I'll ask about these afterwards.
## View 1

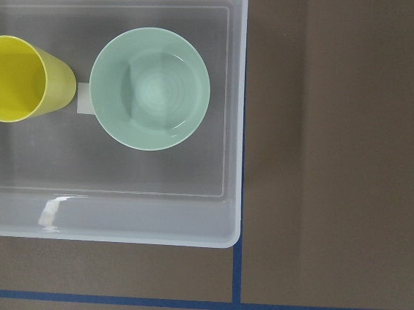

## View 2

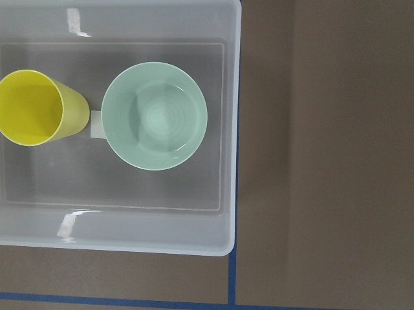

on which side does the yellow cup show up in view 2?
left

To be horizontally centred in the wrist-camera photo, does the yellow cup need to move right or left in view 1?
right

